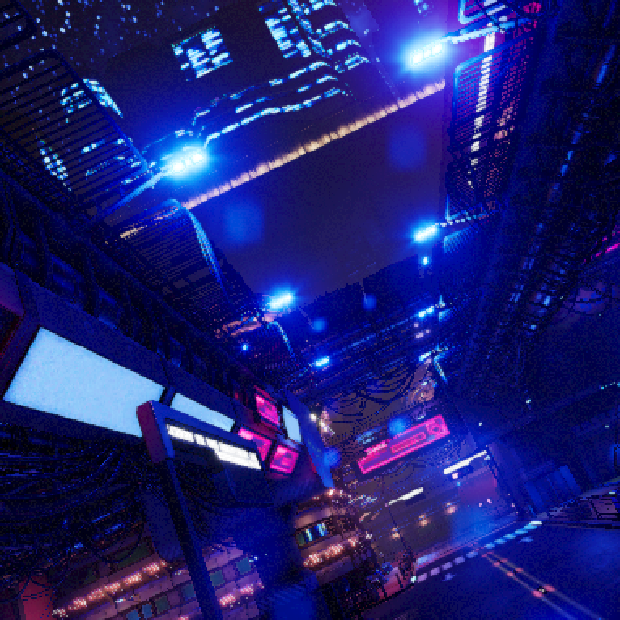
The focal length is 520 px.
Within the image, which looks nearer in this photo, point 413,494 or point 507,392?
point 507,392

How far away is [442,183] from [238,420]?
232 feet

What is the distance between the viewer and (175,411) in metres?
8.94

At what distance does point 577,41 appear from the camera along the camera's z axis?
11.8 m

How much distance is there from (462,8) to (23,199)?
9394mm

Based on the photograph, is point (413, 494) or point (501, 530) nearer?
point (501, 530)

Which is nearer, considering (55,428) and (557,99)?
(55,428)

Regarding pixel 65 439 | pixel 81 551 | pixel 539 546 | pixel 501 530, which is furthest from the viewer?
pixel 501 530

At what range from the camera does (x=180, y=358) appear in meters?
16.0

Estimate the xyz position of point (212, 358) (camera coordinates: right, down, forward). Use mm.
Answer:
(-3634, 1985, 20139)

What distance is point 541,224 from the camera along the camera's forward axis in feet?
61.4

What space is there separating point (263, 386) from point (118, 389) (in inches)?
516

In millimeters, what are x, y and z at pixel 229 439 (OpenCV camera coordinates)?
(-1692, 2825, 11007)

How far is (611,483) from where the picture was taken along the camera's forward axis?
37350 mm

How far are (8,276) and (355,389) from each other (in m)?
30.5

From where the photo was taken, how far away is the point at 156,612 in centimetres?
4090

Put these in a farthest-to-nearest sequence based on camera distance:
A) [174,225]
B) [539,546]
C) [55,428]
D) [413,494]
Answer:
[413,494]
[539,546]
[174,225]
[55,428]

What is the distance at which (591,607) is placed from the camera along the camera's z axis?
1295 cm

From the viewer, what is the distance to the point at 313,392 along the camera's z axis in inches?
1460

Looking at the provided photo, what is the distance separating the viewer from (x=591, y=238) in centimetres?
1872

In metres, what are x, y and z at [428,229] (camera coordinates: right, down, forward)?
(4.27, -2.76, 18.54)

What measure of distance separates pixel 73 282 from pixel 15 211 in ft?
6.28

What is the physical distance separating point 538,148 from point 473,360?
22.8m
